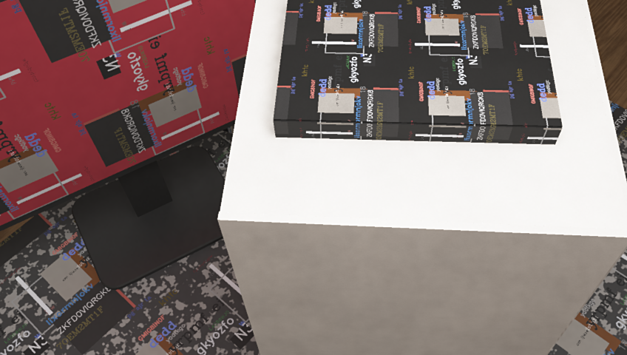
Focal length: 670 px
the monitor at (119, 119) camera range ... 80.1cm
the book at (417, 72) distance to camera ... 44.8cm
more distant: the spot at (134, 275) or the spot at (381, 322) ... the spot at (134, 275)
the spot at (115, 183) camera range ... 101.5cm
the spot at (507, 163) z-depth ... 42.6cm
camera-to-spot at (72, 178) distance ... 83.5cm
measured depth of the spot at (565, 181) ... 41.7cm
